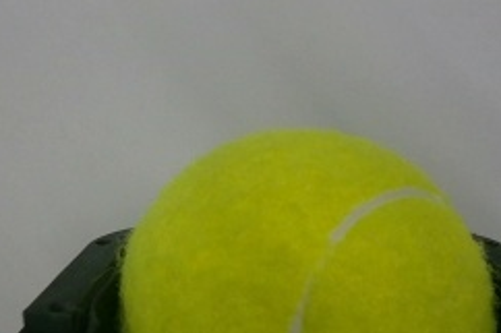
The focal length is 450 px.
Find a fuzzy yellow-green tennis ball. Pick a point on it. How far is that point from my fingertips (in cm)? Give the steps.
Where the fingertips would meet: pixel (289, 265), depth ≈ 11.2 cm
Fuzzy yellow-green tennis ball: pixel (307, 286), depth ≈ 5.9 cm
Forward = object depth − fingertip depth = 5.9 − 11.2 = -5.3 cm
Right of the fingertips ≈ -0.2 cm
Down from the fingertips ≈ -0.1 cm
Total distance = √(forward² + right² + down²) = √((-5.3)² + (-0.2)² + (-0.1)²) = 5.3 cm
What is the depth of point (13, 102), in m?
0.137
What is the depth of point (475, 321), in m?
0.068
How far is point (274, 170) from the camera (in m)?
0.066
